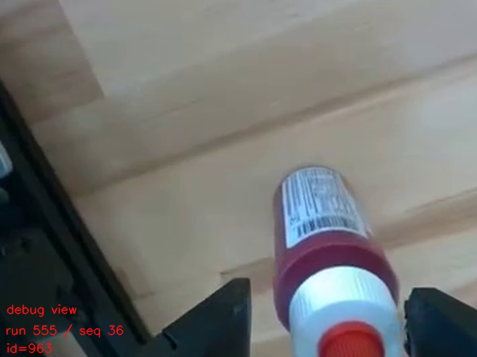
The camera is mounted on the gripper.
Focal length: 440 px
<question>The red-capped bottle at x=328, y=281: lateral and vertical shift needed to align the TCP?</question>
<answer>0.2 cm left; 1.0 cm up</answer>
